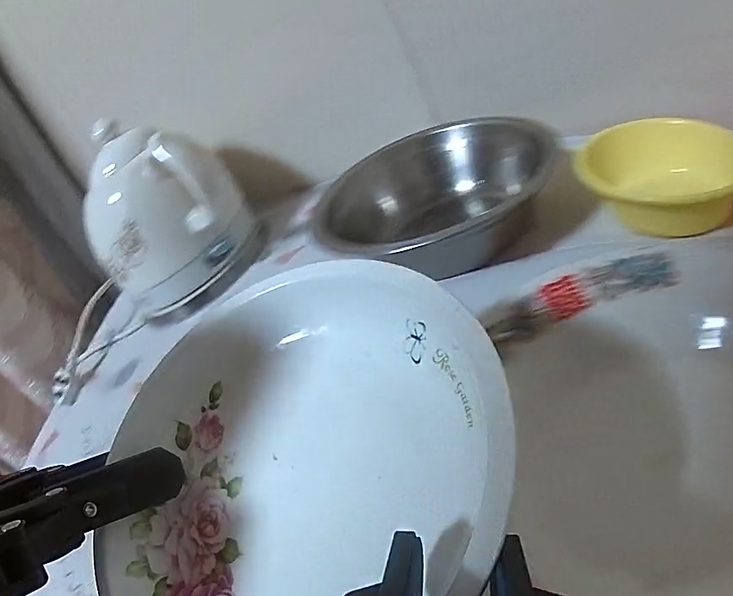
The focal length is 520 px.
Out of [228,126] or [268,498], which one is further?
[228,126]

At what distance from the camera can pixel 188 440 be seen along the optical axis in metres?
0.189

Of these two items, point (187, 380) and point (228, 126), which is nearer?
point (187, 380)

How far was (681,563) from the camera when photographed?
0.137 m

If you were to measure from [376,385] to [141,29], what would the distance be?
1.646 feet

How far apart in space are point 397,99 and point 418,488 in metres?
0.411

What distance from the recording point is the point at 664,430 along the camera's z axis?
18.1cm

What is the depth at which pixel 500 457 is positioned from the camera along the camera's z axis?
11.1 cm

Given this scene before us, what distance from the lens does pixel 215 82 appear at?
0.496 meters

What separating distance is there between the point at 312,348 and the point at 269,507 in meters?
0.058

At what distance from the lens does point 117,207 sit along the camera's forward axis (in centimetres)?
42.0

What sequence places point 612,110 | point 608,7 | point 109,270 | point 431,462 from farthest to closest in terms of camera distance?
1. point 109,270
2. point 612,110
3. point 608,7
4. point 431,462

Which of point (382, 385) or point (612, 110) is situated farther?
point (612, 110)

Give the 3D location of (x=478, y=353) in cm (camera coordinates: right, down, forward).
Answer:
(2.9, 1.4, 13.4)

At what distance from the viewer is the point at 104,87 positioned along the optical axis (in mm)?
518

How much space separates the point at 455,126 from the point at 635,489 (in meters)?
0.311

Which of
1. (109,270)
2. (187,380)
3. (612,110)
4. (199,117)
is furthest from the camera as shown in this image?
(199,117)

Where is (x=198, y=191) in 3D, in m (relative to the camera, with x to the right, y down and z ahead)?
(-0.133, -0.088, 0.393)

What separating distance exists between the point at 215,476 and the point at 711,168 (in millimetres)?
347

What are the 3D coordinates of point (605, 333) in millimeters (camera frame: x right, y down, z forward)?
(108, 13, 220)

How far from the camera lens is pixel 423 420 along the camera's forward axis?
151 mm

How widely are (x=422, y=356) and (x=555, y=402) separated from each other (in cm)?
8.6

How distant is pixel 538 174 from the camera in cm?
29.5
